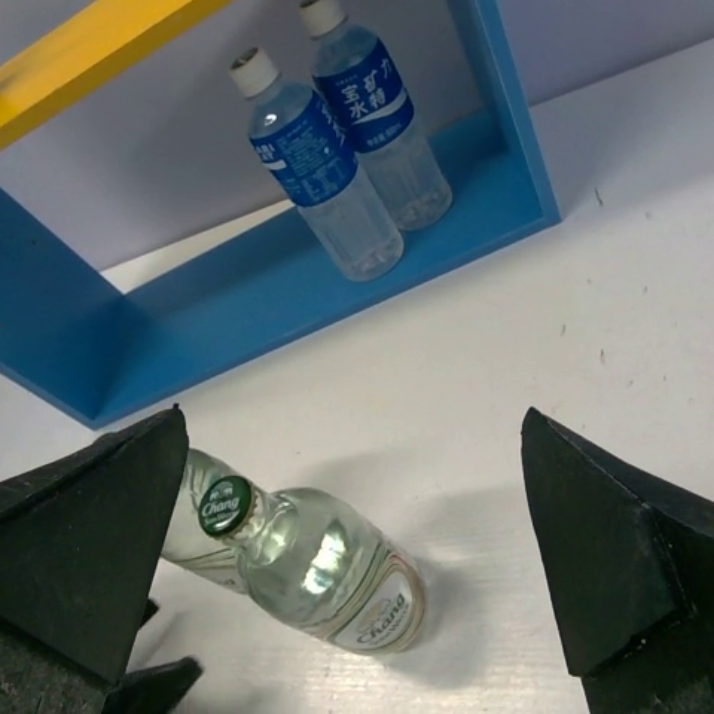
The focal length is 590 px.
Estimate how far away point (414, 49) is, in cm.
58.0
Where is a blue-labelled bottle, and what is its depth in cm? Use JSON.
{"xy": [298, 140], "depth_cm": 42.4}
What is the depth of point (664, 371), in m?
0.374
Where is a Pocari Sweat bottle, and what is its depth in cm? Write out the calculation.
Pixel: (357, 81)
Edge pixels: (342, 124), (406, 92)
Size in pixels = √((406 - 342)² + (124 - 92)²) = 72 px
Actual size ≈ 5.6 cm
Depth = focal length × actual size / size in pixels = 590 × 5.6 / 72 = 45.9 cm
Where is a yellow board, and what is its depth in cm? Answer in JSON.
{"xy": [113, 33], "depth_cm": 38.2}
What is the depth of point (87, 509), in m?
0.100
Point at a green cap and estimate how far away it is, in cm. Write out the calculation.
Pixel: (226, 506)
Edge pixels: (202, 529), (248, 483)
Size in pixels = √((248 - 202)² + (529 - 483)²) = 65 px
Actual size ≈ 2.7 cm
Depth = focal length × actual size / size in pixels = 590 × 2.7 / 65 = 24.5 cm
